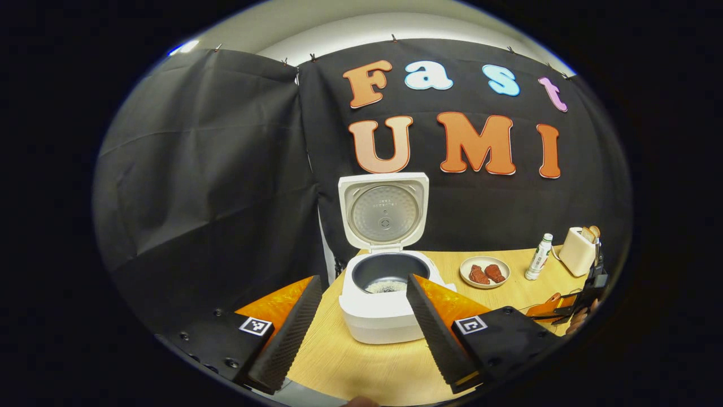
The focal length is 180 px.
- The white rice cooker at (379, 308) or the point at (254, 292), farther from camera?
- The point at (254, 292).
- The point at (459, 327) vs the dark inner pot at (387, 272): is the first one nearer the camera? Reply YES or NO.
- YES.
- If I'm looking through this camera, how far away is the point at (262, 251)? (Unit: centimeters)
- Approximately 70.6 cm.
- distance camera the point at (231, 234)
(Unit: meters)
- Approximately 0.575 m.
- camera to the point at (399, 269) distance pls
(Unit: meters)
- Approximately 0.542 m.
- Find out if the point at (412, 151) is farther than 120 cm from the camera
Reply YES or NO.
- NO.
